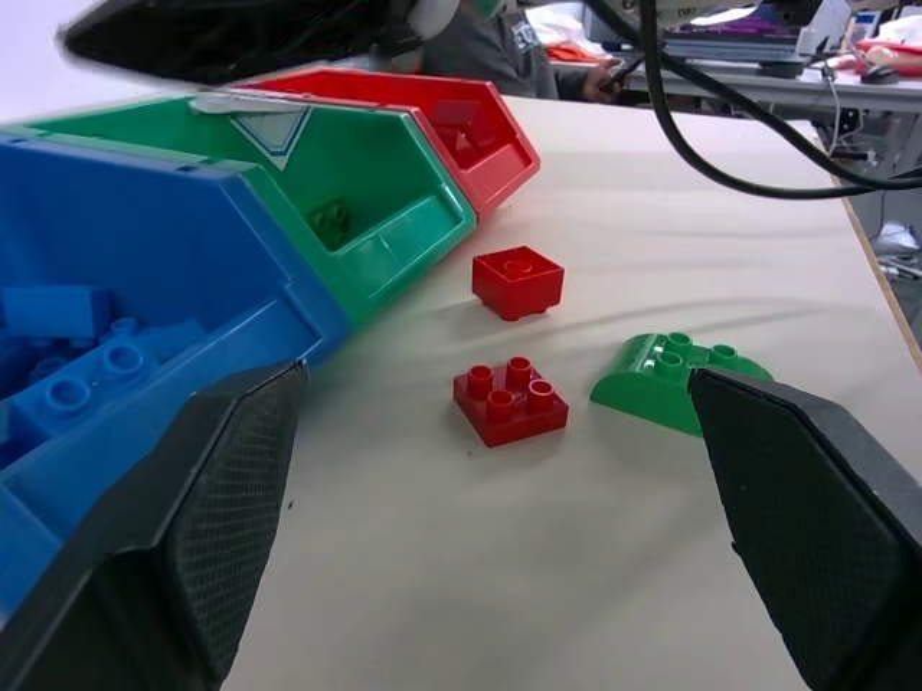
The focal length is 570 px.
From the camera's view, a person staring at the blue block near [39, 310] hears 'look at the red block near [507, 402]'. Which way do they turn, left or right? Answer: right
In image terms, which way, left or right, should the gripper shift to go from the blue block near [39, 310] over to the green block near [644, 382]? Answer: right
